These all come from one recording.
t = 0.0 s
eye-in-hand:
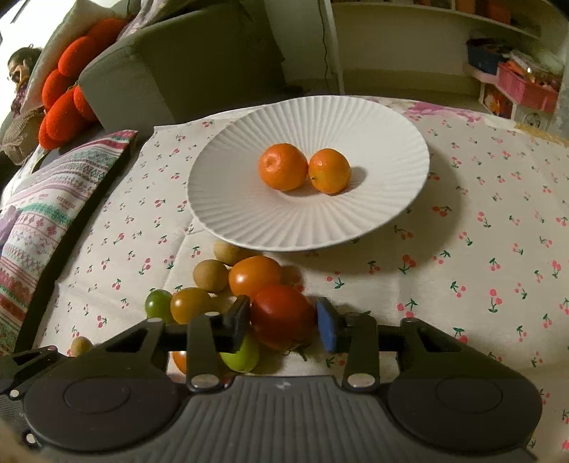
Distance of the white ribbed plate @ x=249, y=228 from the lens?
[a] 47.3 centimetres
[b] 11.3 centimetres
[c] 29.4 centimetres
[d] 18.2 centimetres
[d]
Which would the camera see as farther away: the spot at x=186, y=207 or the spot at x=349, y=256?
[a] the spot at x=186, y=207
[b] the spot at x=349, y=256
[a]
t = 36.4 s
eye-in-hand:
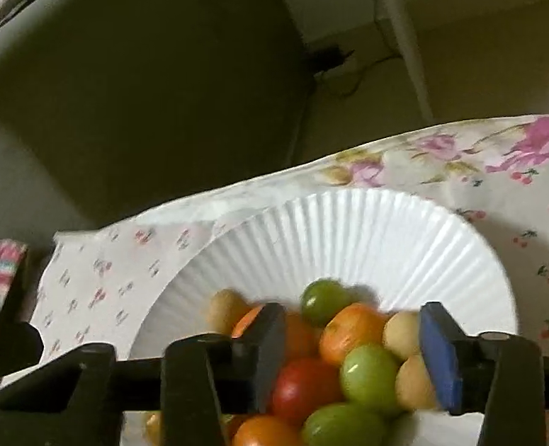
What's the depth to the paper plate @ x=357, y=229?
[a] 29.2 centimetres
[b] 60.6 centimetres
[a]
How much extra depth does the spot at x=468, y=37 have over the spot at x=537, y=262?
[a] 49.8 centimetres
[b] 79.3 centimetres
[b]
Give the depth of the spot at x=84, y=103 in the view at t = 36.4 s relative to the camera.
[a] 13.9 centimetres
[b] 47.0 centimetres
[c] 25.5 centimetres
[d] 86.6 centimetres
[b]
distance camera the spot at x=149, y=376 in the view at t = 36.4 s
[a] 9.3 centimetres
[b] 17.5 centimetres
[a]
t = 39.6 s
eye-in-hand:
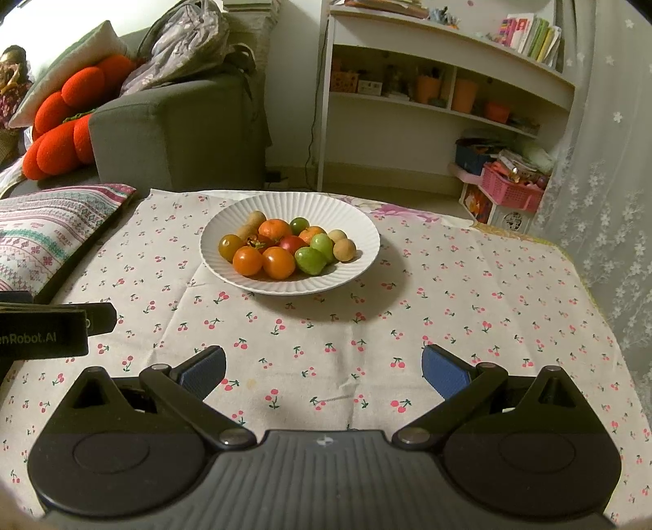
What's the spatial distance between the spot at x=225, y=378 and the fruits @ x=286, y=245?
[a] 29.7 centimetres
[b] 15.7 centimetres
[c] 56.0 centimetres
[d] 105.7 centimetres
[b]
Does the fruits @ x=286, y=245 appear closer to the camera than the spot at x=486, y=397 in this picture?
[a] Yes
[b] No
[b]
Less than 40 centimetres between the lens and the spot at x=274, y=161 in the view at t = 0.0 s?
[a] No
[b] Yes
[b]
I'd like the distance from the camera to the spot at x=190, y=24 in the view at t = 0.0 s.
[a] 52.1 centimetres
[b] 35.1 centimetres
[b]
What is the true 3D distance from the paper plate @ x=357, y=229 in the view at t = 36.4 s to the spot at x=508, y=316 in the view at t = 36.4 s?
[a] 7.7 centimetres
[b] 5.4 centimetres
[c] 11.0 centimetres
[c]
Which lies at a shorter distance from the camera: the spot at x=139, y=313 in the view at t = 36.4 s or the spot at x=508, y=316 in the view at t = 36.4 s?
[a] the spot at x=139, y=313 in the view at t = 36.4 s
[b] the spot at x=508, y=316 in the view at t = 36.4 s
[b]
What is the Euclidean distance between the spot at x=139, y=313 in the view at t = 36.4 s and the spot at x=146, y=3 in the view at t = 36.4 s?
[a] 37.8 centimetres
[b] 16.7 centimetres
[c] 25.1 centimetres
[a]
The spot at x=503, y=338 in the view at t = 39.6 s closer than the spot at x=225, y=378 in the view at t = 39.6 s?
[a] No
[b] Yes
[a]
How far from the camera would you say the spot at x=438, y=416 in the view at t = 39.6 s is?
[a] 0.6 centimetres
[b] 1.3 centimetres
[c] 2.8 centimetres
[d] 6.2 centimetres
[d]
